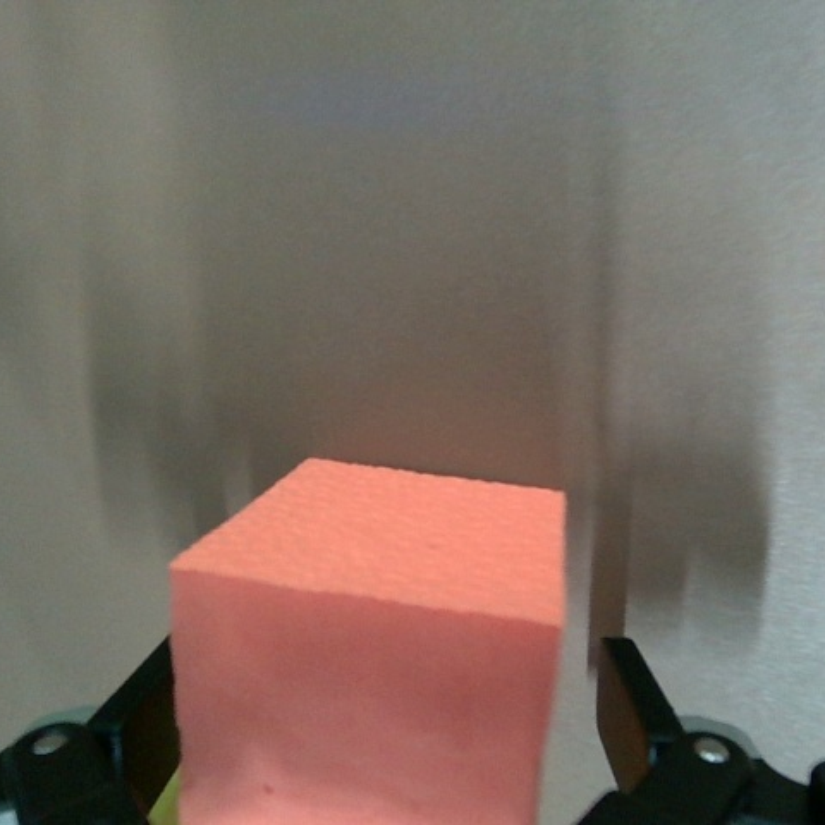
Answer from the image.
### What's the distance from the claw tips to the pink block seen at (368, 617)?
2.9 inches

